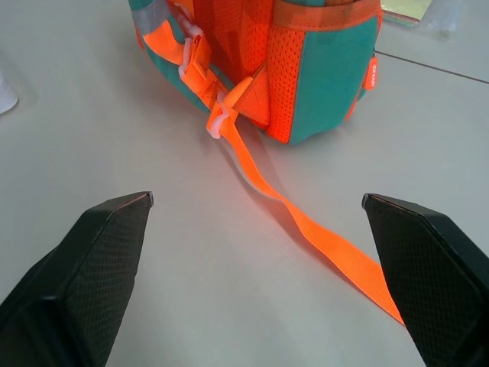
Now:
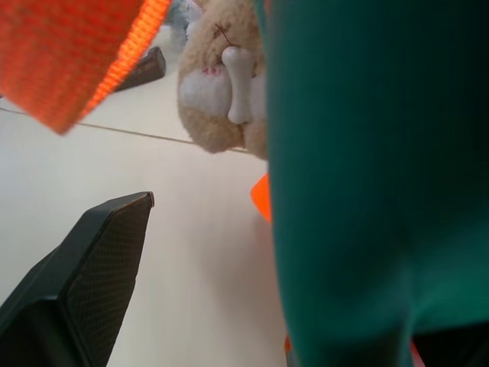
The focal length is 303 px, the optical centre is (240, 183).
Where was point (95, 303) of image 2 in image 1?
on the gripper
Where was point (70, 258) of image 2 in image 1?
on the gripper
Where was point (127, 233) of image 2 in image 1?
on the gripper
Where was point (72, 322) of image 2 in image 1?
on the gripper
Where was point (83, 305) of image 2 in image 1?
on the gripper
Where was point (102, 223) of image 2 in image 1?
on the gripper
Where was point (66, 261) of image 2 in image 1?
on the gripper
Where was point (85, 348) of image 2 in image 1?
on the gripper
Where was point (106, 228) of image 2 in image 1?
on the gripper
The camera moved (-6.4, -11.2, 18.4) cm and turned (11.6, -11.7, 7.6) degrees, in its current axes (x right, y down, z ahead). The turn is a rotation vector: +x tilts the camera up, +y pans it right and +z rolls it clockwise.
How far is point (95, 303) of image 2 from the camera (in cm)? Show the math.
Match in image 1: it moves with the camera, so can't triangulate
Estimated depth ≈ 6.3 cm
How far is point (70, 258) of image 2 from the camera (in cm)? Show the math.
Match in image 1: it moves with the camera, so can't triangulate
Estimated depth ≈ 6.2 cm
